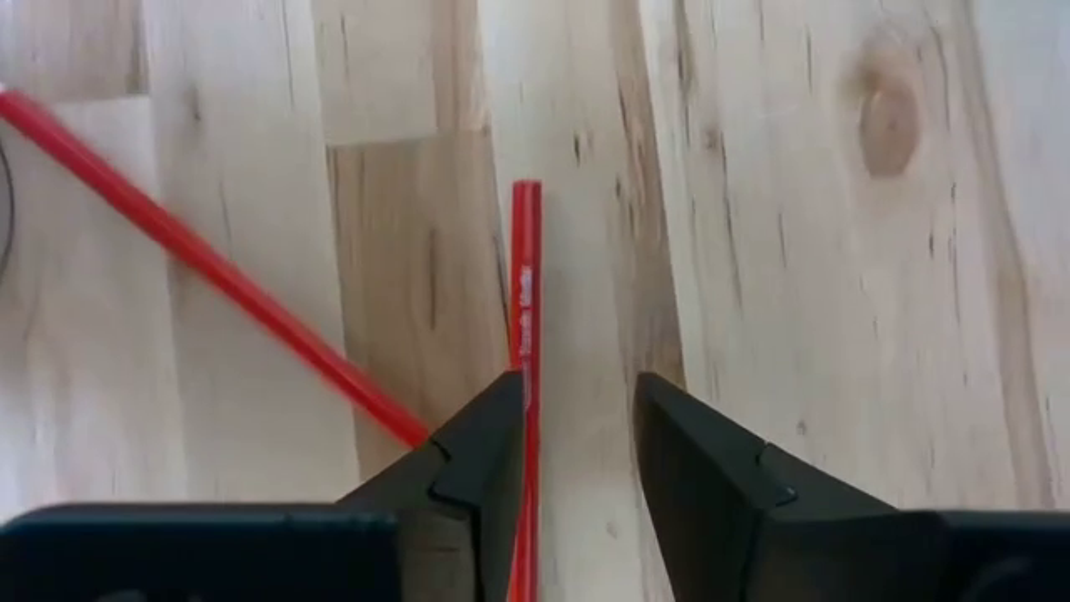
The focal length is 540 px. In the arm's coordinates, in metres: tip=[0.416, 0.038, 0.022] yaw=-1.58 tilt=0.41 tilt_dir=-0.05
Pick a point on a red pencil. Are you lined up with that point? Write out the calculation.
Red pencil: at (525, 318)
Spot straight below the gripper: (575, 386)
Offset right in the picture: about -0.013 m
Offset up in the picture: about 0.018 m
Picture right, in the arm's axes = (cos(yaw), sin(yaw)) = (cos(-1.58), sin(-1.58)) = (-0.009, -1.000)
Picture up, in the arm's axes = (-sin(yaw), cos(yaw)) = (1.000, -0.009)
Move = offset right * picture right + offset up * picture up = -0.013 * (-0.009, -1.000) + 0.018 * (1.000, -0.009) = (0.018, 0.013) m
New position = tip + move = (0.416, 0.038) + (0.018, 0.013) = (0.434, 0.051) m
Distance to move = sqrt(0.018^2 + 0.013^2) = 0.022 m
Lined up (within 0.02 m)? 0.022 >= 0.02, so no
